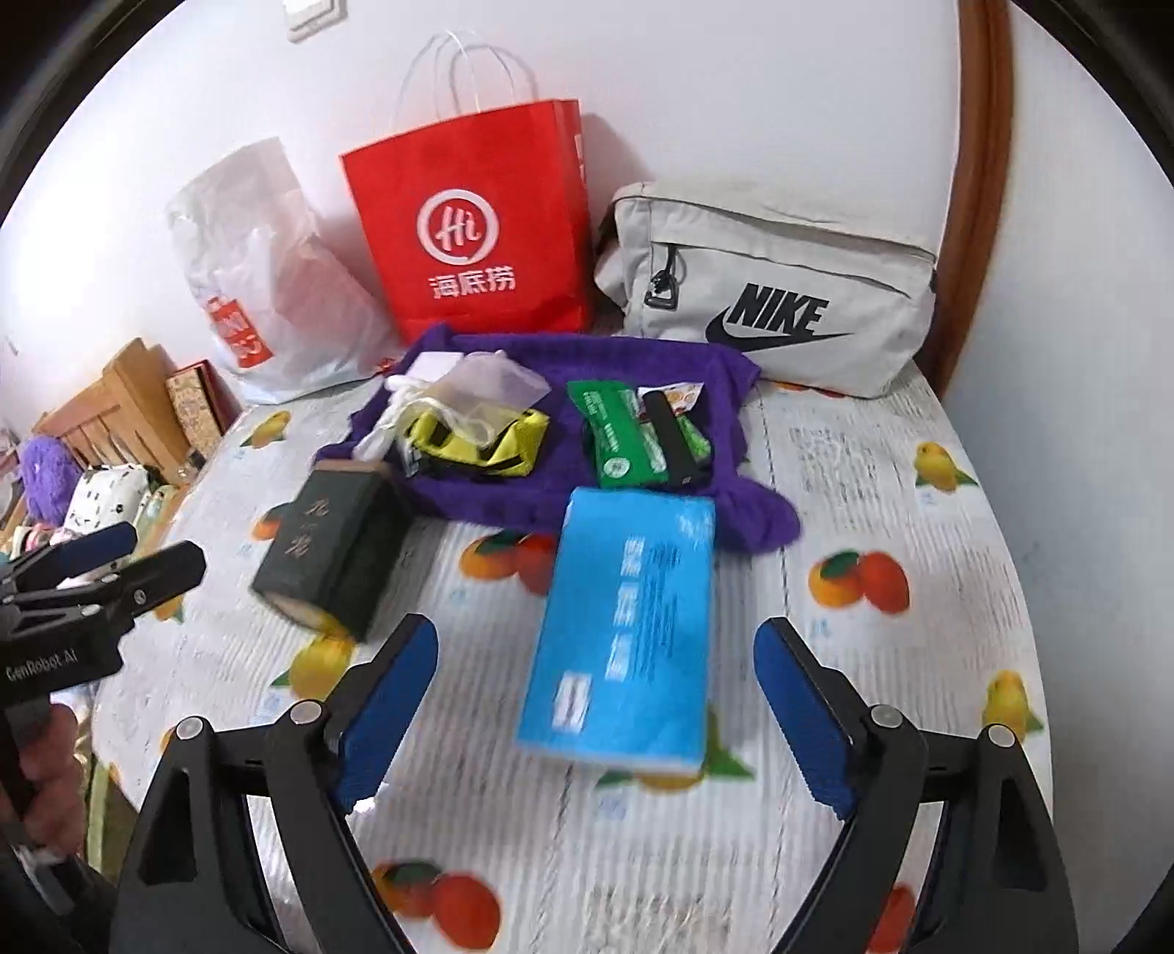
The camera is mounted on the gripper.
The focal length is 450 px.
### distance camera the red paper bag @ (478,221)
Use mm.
Approx. 372 millimetres.

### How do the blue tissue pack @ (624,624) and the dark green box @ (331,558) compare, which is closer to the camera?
The blue tissue pack.

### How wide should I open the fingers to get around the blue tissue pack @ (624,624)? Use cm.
Approx. 9 centimetres.

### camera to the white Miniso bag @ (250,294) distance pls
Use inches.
Approx. 13 inches.

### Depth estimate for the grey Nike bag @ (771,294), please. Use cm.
Approx. 36 centimetres.

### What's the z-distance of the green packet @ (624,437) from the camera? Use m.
Approx. 0.33 metres.

